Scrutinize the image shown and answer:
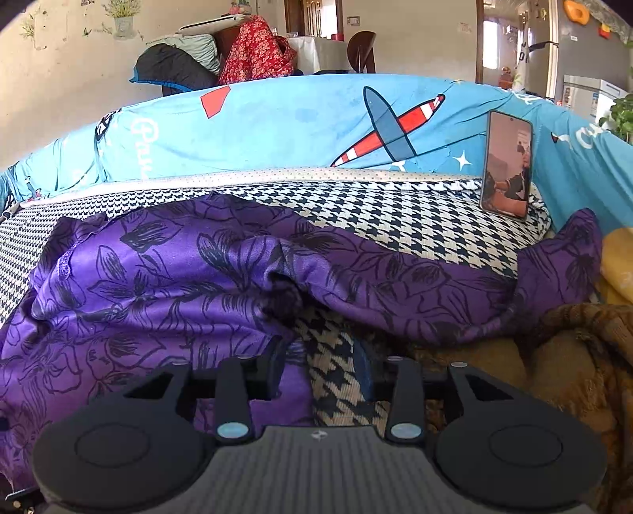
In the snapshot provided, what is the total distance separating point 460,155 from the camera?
386 millimetres

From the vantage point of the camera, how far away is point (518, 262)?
196mm

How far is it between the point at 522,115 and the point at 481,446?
0.48 meters

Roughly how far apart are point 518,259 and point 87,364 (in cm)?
38.1

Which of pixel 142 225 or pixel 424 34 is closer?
pixel 142 225

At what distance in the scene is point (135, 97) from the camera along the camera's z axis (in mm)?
1351

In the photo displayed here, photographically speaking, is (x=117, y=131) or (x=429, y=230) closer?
(x=429, y=230)

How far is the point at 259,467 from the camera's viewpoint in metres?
0.04

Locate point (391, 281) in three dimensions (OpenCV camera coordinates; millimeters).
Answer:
(56, 5, 223)

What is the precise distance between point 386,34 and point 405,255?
3.94m

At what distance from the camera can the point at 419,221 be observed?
1.079 feet

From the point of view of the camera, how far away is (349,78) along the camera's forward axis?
38.3 centimetres

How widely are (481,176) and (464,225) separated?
0.438 feet

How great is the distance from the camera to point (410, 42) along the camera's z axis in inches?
104.74

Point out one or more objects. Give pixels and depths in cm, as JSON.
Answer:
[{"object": "blue sheet", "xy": [277, 123], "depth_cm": 42.9}, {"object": "houndstooth cover", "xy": [396, 222], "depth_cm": 33.0}, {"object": "phone", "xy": [506, 166], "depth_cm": 33.9}]

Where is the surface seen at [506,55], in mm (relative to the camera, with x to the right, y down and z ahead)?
(2778, -3241, 2757)

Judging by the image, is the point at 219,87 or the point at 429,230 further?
the point at 219,87

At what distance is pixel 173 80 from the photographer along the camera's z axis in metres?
1.21
